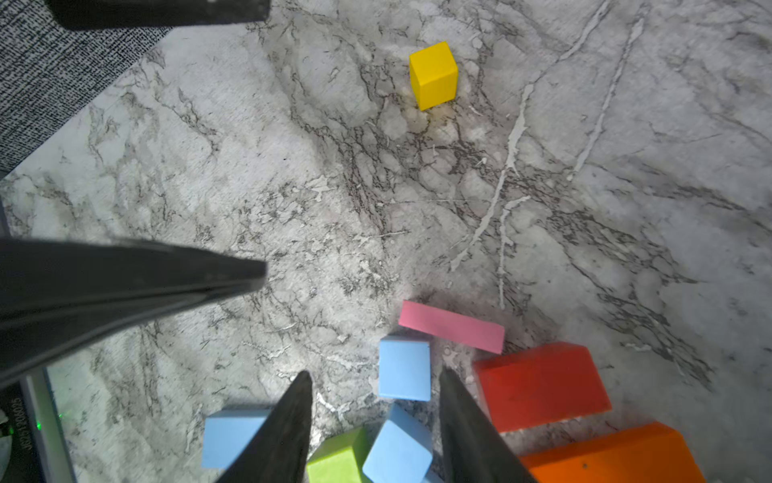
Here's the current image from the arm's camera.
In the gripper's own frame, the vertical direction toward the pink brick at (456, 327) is down.
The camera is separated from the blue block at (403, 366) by 0.16m.
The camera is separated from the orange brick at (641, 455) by 0.14m.
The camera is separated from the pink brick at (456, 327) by 0.16m.
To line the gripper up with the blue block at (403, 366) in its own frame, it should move 0.02m right and 0.05m down.
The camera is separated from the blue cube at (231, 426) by 0.18m.
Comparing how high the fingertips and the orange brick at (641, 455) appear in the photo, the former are higher.
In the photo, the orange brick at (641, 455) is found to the right of the gripper.
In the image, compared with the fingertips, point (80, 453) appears lower.
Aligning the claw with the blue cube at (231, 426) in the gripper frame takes 0.10m left and 0.10m down.
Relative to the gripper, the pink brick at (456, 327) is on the right.
